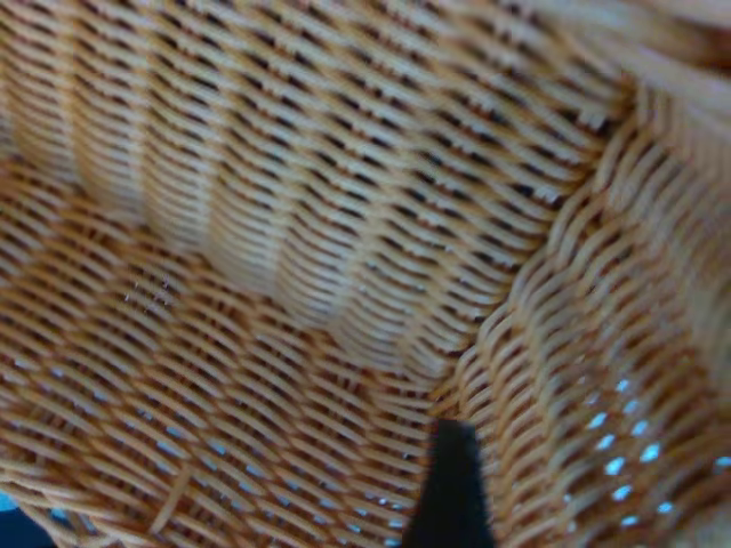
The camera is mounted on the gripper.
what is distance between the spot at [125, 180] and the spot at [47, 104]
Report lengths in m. 0.043
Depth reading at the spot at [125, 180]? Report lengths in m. 0.305
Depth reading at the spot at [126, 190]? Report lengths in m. 0.308
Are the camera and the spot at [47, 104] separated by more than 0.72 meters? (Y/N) N
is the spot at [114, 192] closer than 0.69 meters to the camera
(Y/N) Y
